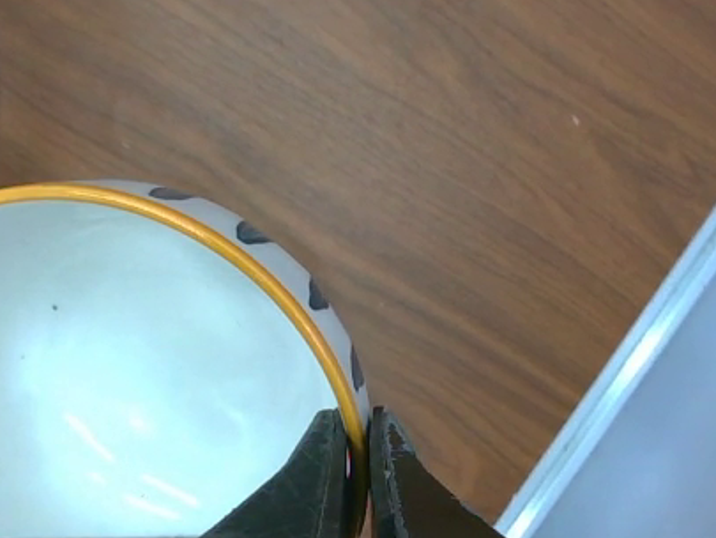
(1) Find the orange-rimmed white bowl and give the pixel.
Solution: (x=71, y=367)
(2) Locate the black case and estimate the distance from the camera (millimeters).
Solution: I don't see a black case.
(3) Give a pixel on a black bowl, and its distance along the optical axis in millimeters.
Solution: This photo doesn't show any black bowl.
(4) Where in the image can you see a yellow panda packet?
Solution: I can't see the yellow panda packet here.
